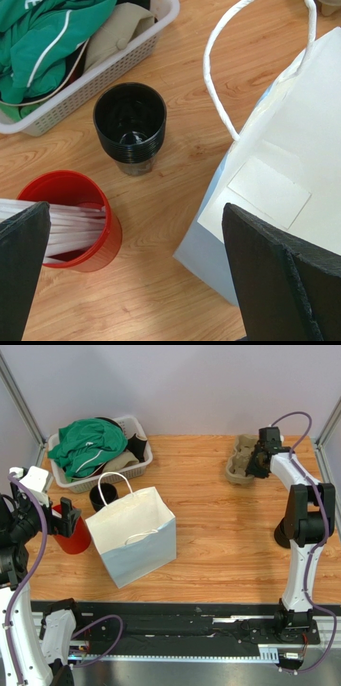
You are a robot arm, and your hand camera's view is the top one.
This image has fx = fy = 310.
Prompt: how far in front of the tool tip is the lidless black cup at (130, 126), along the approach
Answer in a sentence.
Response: Moving straight along its axis, the tool tip reaches the level of the lidless black cup at (130, 126) after 25.8 cm.

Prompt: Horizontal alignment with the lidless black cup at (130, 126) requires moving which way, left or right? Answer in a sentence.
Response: Measured against the claw, the lidless black cup at (130, 126) lies left.

